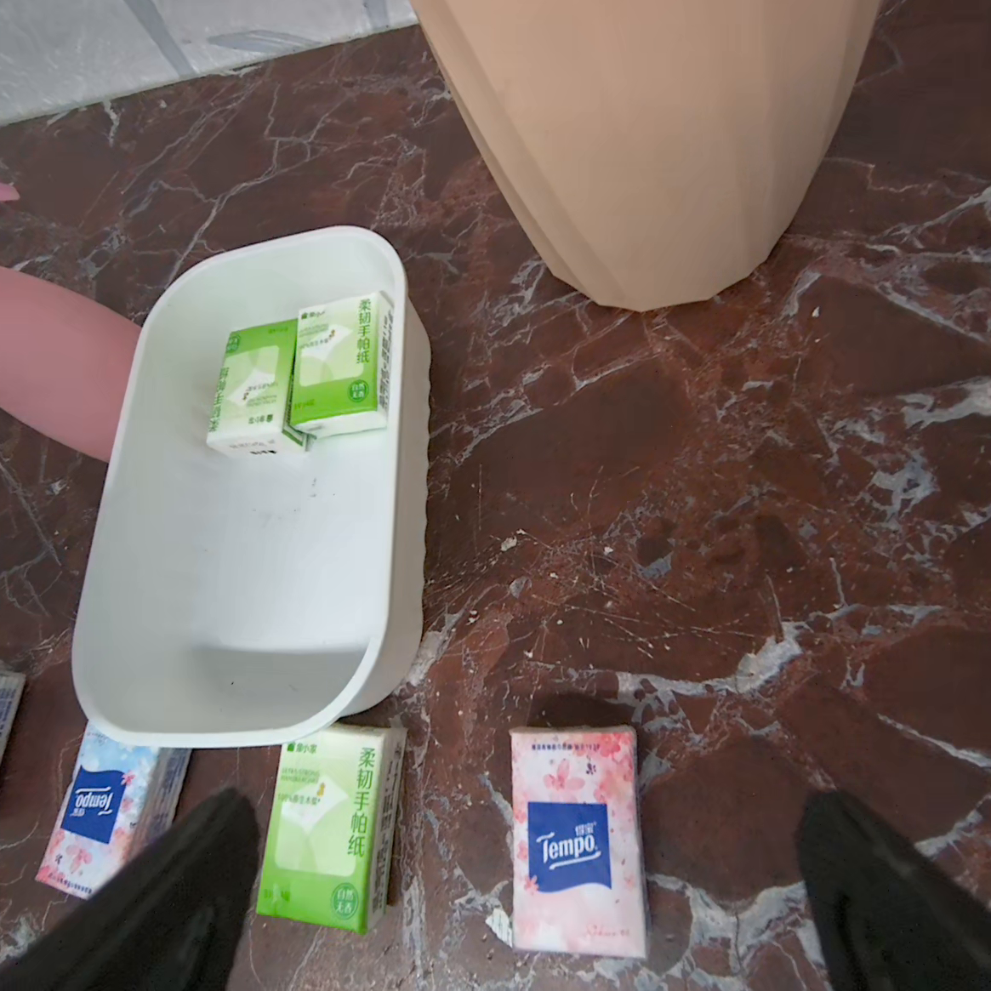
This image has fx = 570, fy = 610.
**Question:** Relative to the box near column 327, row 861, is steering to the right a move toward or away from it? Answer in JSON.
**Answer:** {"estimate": "away from"}

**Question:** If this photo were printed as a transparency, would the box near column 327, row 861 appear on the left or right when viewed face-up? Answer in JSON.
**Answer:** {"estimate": "left"}

